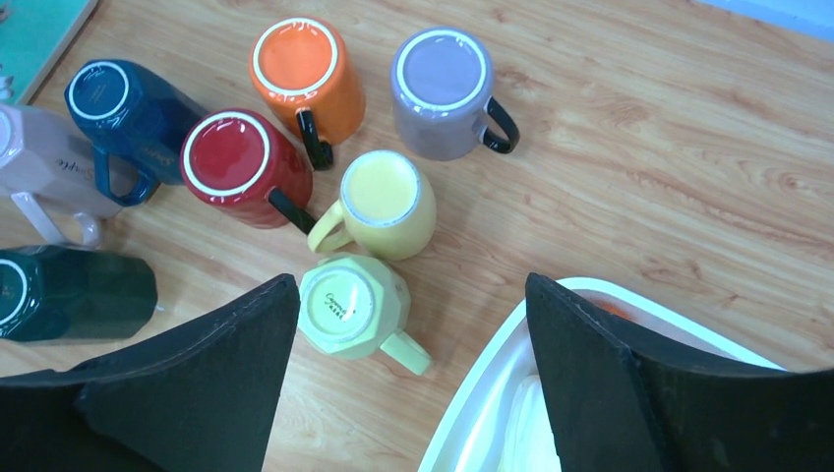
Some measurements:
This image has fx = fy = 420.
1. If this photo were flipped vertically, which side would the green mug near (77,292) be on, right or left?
left
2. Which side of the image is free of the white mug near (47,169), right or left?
right
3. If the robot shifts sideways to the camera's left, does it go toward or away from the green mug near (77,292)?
toward
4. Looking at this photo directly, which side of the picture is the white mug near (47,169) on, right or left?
left
